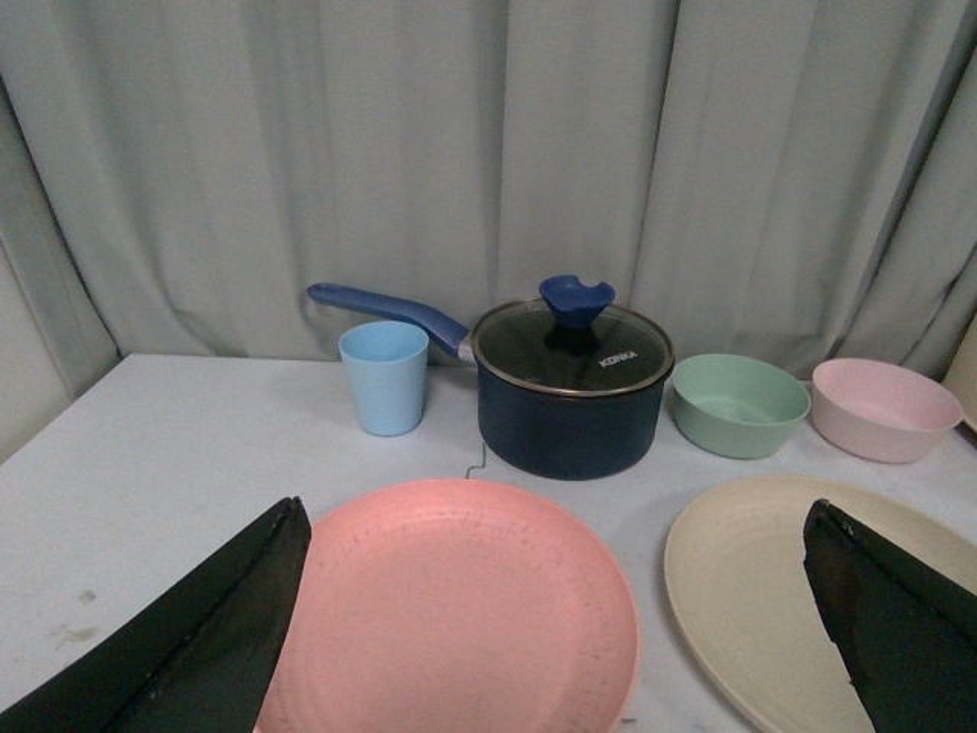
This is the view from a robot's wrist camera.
So, the pink plate @ <463, 607> or the cream plate @ <735, 526>, which would you say is closer to the gripper's fingertips?
Answer:
pink plate
Pretend the robot grabs the cream plate @ <735, 526> and brings it to the saucepan @ <551, 396>. Does the gripper carry it left or right in the frame?
Answer:
left
For the blue cup @ <377, 367> to reach the location of the cream plate @ <735, 526>, what distances along the camera's left/right, up/down and forward/back are needed? Give it in m.
Answer:
0.273 to the right / 0.118 down / 0.053 back
